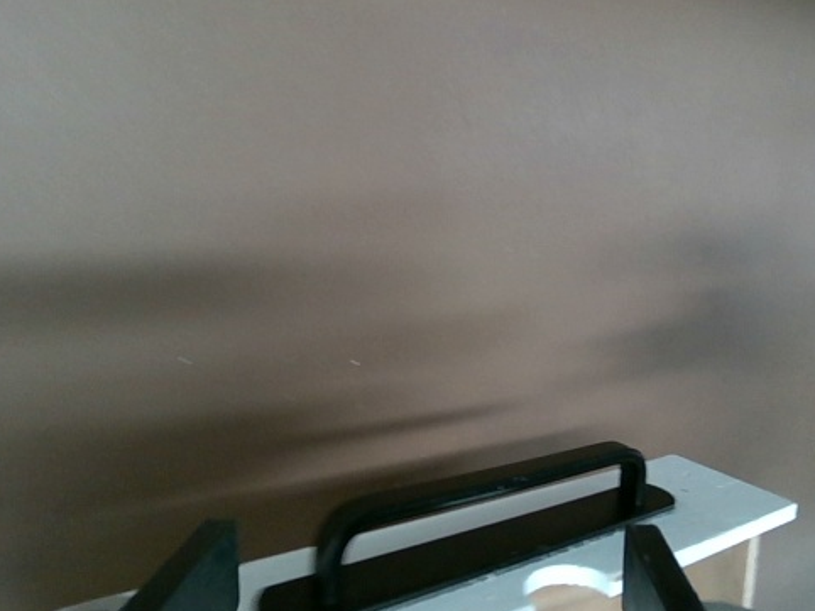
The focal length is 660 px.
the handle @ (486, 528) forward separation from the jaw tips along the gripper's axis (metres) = 0.132
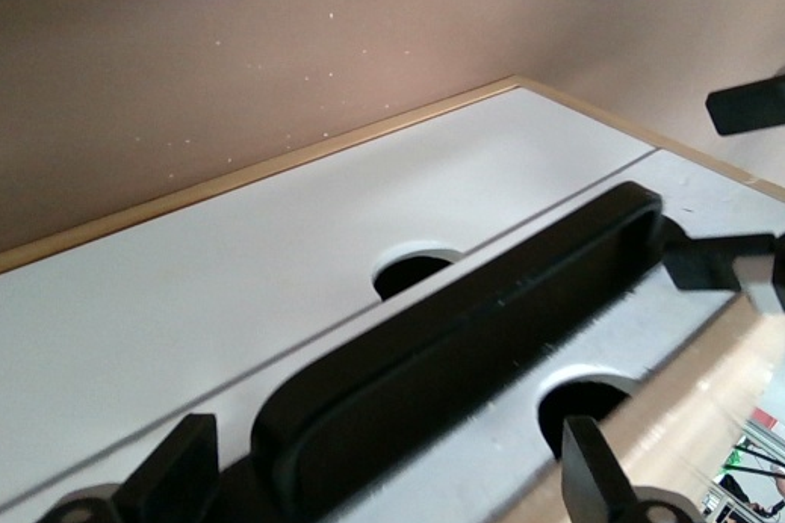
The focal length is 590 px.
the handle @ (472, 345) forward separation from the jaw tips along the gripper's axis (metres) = 0.020
